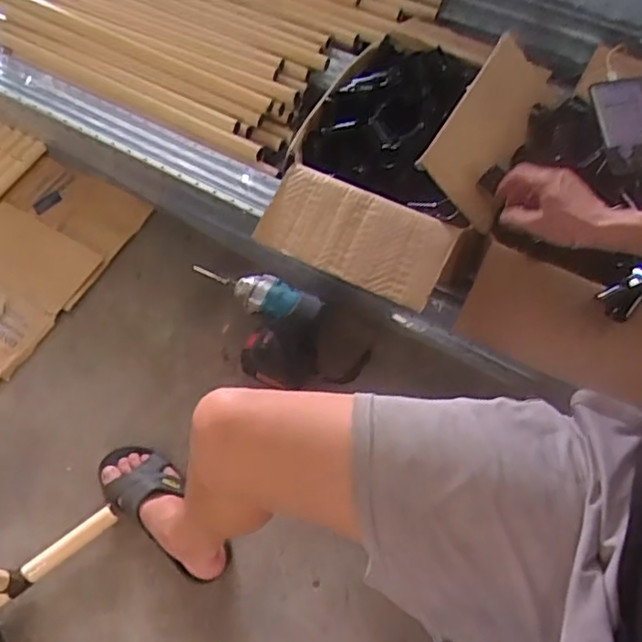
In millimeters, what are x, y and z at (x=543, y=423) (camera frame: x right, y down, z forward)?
(186, 86, 546)

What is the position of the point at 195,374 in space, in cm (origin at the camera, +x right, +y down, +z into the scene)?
(-21.4, 9.1, 110.9)

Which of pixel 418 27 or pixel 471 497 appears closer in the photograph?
pixel 471 497

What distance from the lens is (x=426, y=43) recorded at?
1083 millimetres

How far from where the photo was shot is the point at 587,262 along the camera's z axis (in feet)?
2.708

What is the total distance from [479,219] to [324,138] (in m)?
0.263

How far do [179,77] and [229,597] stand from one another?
84.2 centimetres

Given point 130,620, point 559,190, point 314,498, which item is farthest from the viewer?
point 130,620

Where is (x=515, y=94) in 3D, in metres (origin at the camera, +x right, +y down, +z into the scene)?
(0.277, -0.323, 0.926)

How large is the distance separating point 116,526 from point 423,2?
1.095 meters

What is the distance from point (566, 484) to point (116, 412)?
76.4 centimetres

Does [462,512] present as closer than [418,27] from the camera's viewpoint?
Yes

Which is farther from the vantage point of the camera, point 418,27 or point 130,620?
point 418,27

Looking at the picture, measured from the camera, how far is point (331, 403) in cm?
55.5

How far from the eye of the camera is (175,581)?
93.5 centimetres

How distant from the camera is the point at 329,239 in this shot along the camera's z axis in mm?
892

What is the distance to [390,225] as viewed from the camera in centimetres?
88.9

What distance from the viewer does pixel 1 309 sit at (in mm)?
1120

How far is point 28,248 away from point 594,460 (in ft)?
3.361

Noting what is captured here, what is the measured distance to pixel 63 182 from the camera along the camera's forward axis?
1.249m

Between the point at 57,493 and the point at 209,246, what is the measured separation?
0.498m

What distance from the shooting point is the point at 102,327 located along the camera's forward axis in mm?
1135

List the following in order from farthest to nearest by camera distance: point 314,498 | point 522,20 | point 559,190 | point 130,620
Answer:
point 522,20, point 130,620, point 559,190, point 314,498
